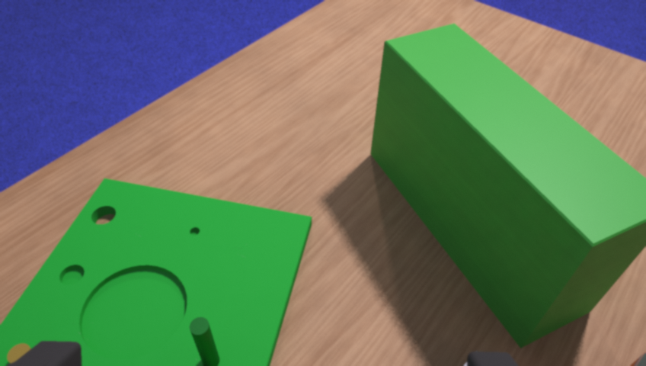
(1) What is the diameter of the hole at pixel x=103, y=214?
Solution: 1.5 cm
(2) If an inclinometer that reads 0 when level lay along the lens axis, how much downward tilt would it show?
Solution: 47 degrees
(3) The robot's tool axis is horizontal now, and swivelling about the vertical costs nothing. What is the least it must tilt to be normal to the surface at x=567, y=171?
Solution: 90 degrees
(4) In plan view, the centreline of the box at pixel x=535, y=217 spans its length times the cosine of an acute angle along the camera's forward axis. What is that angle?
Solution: 27 degrees
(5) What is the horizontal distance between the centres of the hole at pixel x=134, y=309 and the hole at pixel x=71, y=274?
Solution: 4.5 cm
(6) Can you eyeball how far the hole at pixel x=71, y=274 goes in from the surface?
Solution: 0.4 cm
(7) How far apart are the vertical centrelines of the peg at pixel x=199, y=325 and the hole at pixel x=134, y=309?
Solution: 5.3 cm
